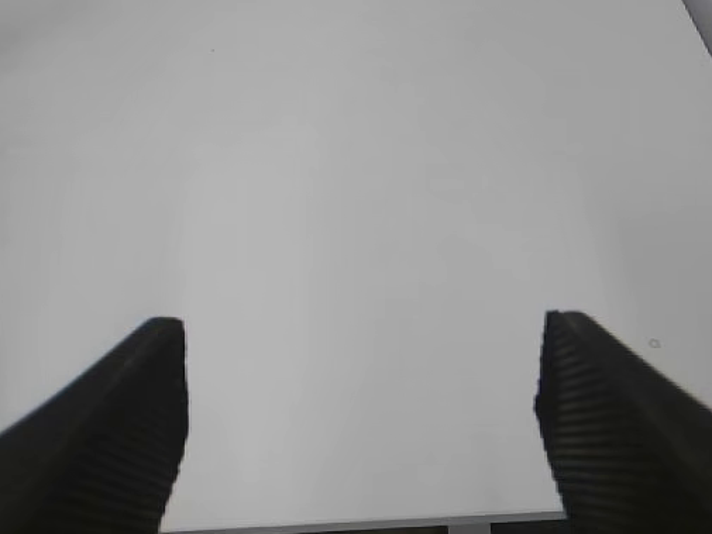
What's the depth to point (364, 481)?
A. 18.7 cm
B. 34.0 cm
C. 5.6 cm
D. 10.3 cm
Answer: B.
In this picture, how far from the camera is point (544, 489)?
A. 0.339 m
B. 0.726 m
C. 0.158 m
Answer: A.
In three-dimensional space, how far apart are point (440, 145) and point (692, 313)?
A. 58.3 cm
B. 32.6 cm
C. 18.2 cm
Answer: C.
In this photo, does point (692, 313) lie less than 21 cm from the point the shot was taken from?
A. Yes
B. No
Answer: B.
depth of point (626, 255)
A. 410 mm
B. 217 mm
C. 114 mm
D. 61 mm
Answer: A.
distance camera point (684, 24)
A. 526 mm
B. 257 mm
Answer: A.
